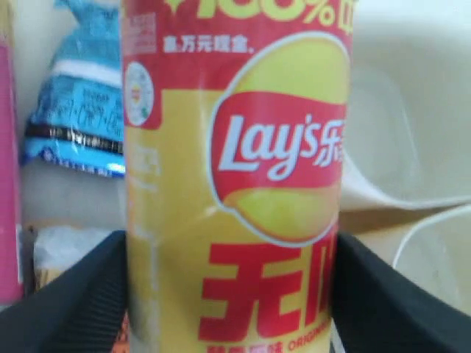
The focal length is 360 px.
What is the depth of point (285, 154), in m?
0.08
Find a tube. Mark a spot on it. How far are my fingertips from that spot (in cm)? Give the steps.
Where the fingertips would meet: pixel (232, 257), depth ≈ 12.0 cm
Tube: pixel (235, 184), depth ≈ 7.7 cm
Forward = object depth − fingertip depth = 7.7 − 12.0 = -4.3 cm
Right of the fingertips ≈ 0.1 cm
Down from the fingertips ≈ -2.7 cm
Straight-line distance = √(forward² + right² + down²) = √((-4.3)² + 0.1² + (-2.7)²) = 5.1 cm
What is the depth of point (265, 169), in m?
0.08
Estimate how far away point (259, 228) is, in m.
0.08
